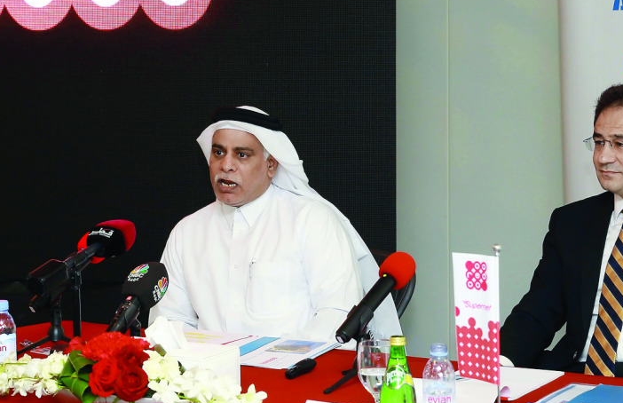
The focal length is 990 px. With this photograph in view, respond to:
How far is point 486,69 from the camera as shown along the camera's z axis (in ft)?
14.5

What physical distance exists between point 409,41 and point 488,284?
2865 millimetres

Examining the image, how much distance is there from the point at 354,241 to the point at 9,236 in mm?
1754

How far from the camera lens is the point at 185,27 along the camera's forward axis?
428cm

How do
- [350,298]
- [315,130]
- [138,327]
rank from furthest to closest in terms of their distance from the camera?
1. [315,130]
2. [350,298]
3. [138,327]

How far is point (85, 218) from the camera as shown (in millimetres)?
4389

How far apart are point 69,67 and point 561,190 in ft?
7.28

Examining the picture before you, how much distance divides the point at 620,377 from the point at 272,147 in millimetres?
1499

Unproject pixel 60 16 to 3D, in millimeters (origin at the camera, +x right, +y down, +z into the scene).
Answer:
(-1121, -828, 4388)

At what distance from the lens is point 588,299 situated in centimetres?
294

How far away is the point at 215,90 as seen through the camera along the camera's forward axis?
425cm

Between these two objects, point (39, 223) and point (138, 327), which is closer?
point (138, 327)

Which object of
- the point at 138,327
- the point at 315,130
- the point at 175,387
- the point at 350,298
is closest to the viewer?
the point at 175,387

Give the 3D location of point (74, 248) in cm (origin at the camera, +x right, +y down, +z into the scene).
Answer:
(-106, 21, 441)

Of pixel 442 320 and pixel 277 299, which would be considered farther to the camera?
pixel 442 320

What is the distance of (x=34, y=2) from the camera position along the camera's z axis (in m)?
4.40

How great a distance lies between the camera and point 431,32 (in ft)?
14.7

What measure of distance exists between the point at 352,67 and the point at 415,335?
1291 millimetres

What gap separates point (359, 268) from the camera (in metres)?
3.56

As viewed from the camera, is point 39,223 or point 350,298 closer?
point 350,298

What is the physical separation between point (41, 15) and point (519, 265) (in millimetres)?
2406

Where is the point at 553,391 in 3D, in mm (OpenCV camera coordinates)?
(528, 414, 2199)

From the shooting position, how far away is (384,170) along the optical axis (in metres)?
4.13
